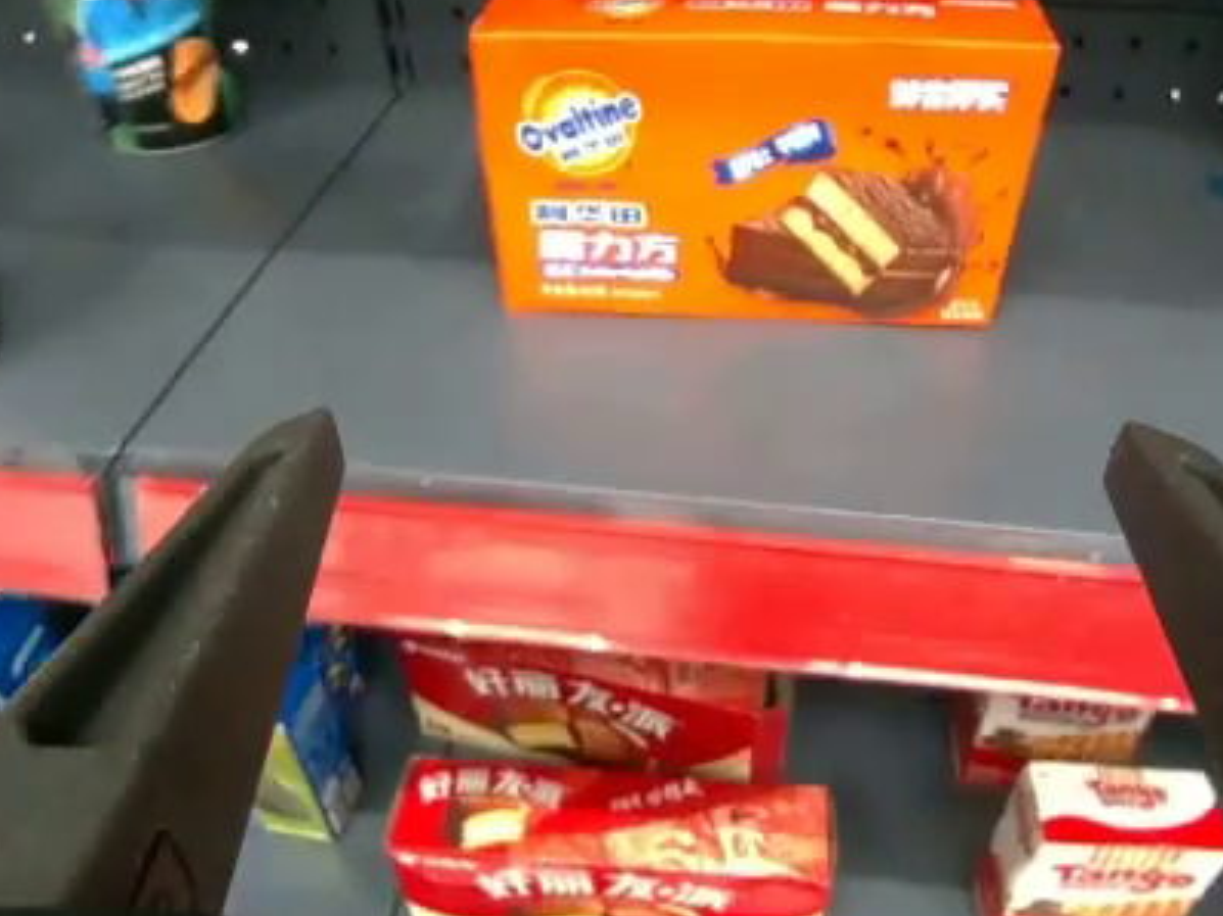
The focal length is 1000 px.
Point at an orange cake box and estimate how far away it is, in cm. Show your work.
Location: (758, 154)
Edge pixels: (482, 150), (1031, 164)
Span in pixels = √((1031 - 482)² + (164 - 150)²) = 549 px
Real span ≈ 17.5 cm
Depth = focal length · real span / span in pixels = 1000 · 17.5 / 549 = 31.9 cm
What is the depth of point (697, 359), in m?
0.343
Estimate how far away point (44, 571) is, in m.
0.327
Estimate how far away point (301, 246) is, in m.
0.401
